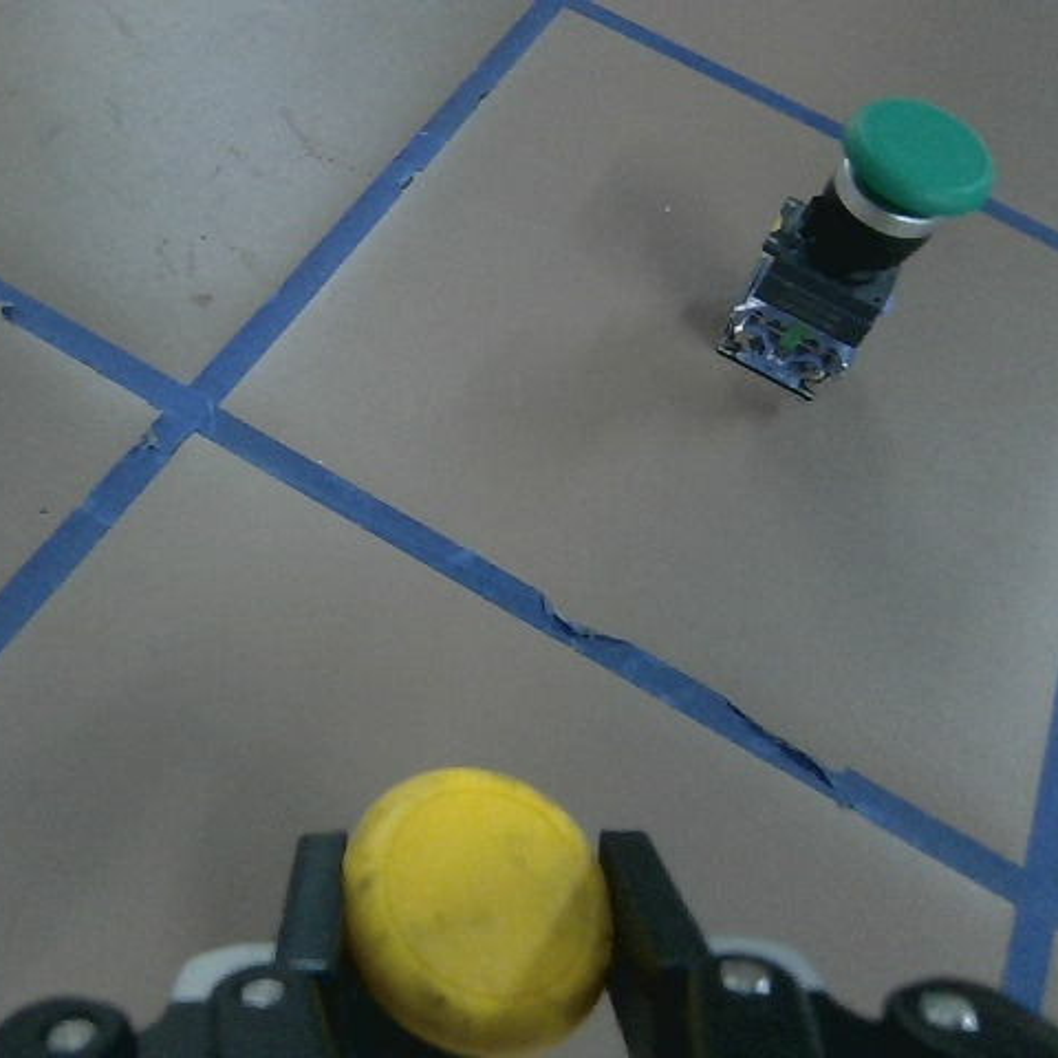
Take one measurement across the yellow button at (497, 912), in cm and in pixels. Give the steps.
Real size ≈ 3.5 cm
Endpoints: (347, 912), (609, 912)
Size in the image = 609 - 347 = 262 px
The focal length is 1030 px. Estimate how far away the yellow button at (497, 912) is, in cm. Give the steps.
Distance from the camera = focal length × real size / size in the image = 1030 × 3.5 / 262 = 13.8 cm
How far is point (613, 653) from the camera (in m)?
0.255
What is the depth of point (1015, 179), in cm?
37.8
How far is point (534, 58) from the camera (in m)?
0.369
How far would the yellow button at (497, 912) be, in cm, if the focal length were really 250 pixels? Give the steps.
Distance from the camera = focal length × real size / size in the image = 250 × 3.5 / 262 = 3.3 cm
